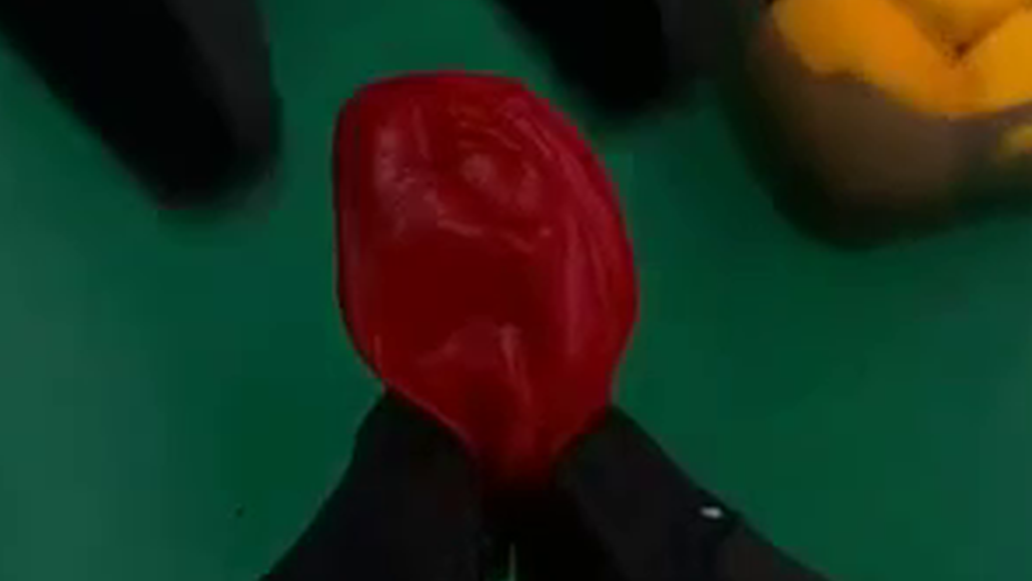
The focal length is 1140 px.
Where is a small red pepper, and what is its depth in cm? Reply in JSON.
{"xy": [488, 278], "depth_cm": 9.2}
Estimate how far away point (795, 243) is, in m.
0.37
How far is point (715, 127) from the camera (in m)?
0.39
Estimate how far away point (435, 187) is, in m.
0.09
